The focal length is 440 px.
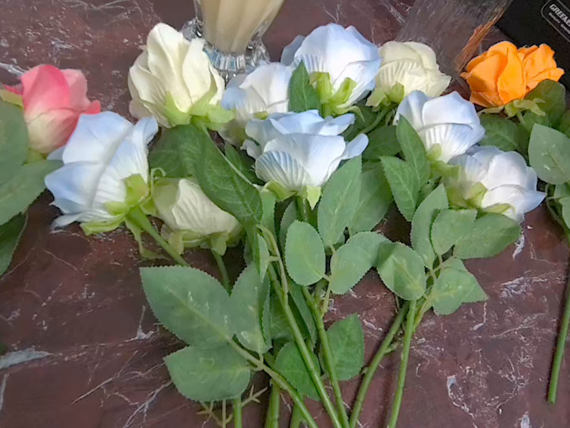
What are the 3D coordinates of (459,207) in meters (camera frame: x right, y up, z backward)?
(0.150, 0.004, -0.385)

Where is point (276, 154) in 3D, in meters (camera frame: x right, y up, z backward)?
(-0.006, 0.035, -0.290)

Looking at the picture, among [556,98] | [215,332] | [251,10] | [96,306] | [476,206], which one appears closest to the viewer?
[215,332]

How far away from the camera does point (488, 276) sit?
1.282 ft

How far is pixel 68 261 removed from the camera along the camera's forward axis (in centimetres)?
28.6

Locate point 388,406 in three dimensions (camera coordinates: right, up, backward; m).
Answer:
(0.072, -0.126, -0.302)

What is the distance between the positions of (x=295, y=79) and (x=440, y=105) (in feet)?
0.420

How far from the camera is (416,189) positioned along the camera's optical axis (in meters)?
0.356

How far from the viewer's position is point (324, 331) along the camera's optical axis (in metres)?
0.299

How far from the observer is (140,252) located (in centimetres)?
30.2

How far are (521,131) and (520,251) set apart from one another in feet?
0.414

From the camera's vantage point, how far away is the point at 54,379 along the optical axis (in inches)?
9.76

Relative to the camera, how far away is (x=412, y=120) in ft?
1.277

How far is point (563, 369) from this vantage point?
36.7 cm

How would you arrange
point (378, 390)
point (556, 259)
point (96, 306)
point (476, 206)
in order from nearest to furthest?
point (96, 306) < point (378, 390) < point (476, 206) < point (556, 259)

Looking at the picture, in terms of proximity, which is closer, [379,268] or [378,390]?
[378,390]

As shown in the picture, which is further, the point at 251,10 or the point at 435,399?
the point at 251,10

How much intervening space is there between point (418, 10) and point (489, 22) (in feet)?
0.225

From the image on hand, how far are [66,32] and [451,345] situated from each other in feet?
1.311

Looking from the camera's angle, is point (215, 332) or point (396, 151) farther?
point (396, 151)

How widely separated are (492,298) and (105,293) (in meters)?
0.312

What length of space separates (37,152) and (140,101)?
79 mm

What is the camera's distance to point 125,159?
0.889 feet
